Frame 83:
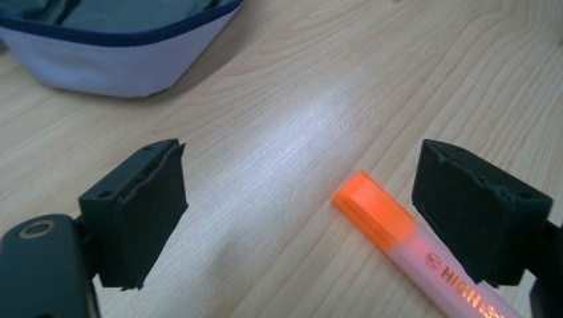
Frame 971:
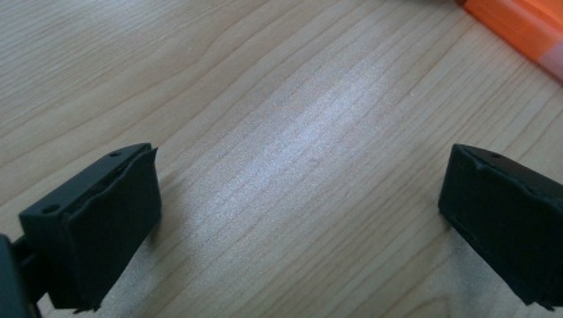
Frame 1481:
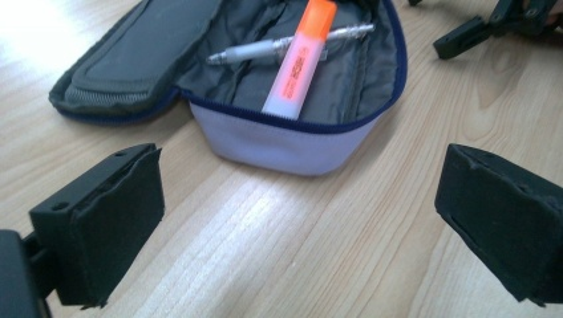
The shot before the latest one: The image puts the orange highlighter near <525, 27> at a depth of 11.8 cm.
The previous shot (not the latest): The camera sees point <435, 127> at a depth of 10.8 cm.
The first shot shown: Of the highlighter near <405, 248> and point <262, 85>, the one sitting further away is point <262, 85>.
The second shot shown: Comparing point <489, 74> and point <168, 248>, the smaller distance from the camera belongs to point <168, 248>.
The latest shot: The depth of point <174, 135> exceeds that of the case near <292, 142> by 3.8 cm.
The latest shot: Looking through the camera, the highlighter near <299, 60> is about 20.9 cm away.
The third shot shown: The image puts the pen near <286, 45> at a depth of 23.1 cm.
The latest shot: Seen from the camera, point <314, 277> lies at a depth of 16.0 cm.
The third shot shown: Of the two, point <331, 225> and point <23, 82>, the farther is point <23, 82>.
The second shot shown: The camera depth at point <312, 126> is 10.7 cm.
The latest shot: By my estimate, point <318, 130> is 16.4 cm from the camera.
